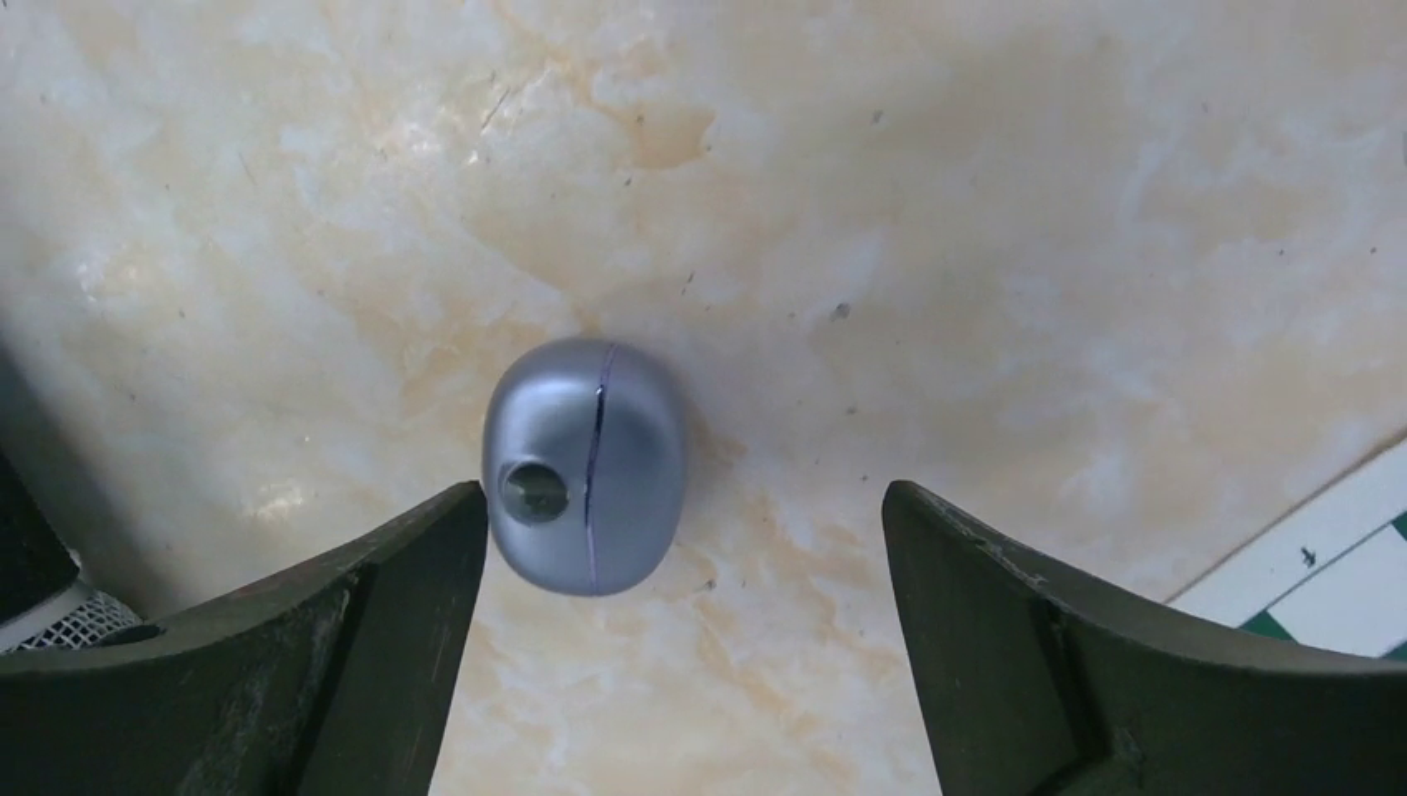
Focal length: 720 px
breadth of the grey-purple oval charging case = 4.6 cm
